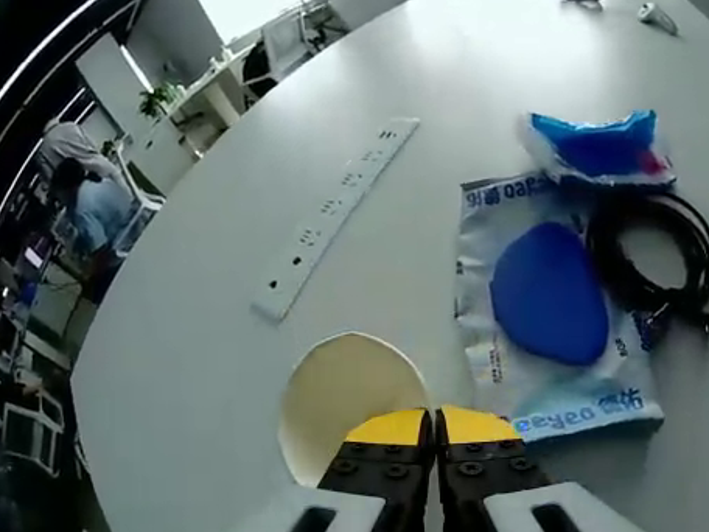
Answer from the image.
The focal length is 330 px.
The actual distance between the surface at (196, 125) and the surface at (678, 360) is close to 216 in.
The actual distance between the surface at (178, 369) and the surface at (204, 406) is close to 3 in.
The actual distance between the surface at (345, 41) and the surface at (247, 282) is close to 35 in.
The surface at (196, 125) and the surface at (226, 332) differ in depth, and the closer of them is the surface at (226, 332).
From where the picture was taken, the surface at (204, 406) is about 11 in away.
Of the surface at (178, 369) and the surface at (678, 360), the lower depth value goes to the surface at (678, 360).
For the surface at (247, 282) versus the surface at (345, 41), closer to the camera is the surface at (247, 282).
